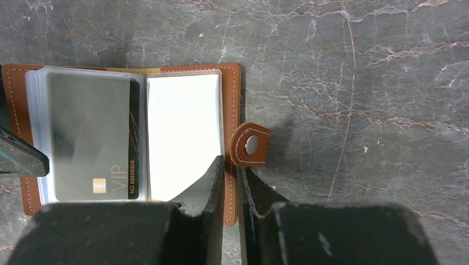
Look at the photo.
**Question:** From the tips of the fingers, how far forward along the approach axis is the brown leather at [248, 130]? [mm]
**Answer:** 6 mm along the approach axis.

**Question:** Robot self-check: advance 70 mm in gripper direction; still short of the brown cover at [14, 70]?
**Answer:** no

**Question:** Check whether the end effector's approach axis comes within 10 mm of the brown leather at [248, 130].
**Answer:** no

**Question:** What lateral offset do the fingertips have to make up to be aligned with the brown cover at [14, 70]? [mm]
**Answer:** Around 138 mm to the left.

